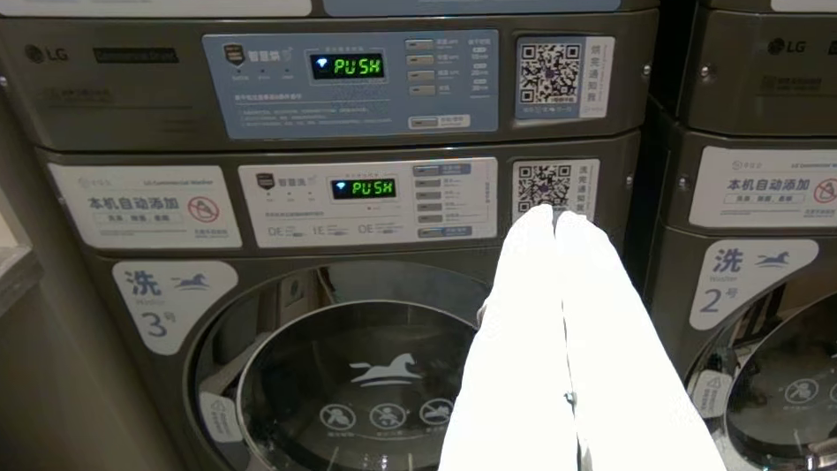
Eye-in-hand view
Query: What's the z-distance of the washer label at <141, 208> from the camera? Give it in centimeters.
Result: around 65.2cm
